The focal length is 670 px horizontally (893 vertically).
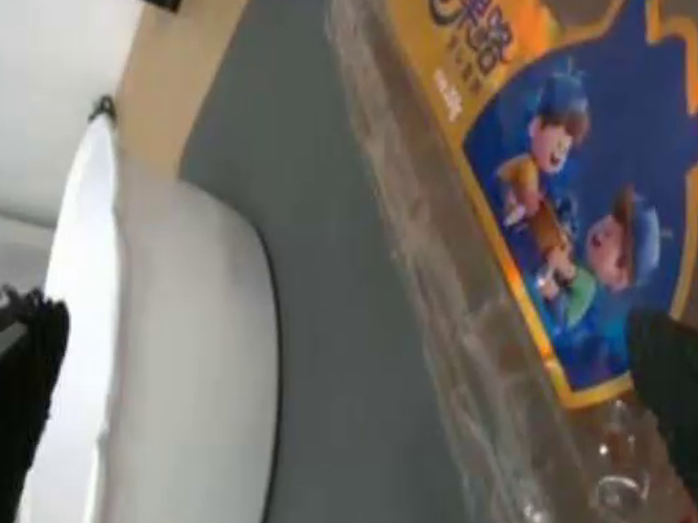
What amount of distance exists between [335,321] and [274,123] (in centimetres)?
12.1

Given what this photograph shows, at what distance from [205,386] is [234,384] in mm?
17

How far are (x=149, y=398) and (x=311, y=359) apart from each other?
0.246 ft

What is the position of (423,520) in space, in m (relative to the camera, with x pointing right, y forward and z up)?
(0.024, 0.222, -0.065)

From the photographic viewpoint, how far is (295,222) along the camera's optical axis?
340mm

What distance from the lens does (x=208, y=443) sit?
0.291 m

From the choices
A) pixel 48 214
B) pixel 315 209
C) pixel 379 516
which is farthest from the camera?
pixel 48 214

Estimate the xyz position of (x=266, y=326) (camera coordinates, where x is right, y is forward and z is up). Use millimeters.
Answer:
(-42, 333, -25)

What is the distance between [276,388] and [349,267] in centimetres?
6.9

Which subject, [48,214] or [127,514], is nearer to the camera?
[127,514]

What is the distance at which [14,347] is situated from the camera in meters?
0.103

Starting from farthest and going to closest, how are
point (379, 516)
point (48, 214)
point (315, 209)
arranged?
point (48, 214) → point (315, 209) → point (379, 516)

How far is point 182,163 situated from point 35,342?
0.433 metres

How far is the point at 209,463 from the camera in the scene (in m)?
0.292

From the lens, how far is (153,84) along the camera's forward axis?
2.140 ft

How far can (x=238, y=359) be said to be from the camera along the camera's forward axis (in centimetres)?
31.1

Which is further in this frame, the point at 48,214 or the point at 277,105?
the point at 48,214

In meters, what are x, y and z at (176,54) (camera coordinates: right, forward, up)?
(-0.154, 0.592, 0.137)

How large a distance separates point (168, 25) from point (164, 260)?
0.387 metres

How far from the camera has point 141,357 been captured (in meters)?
0.270

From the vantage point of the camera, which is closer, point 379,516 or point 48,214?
point 379,516

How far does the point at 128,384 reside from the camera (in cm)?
26.3

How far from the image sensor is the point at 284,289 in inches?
13.35
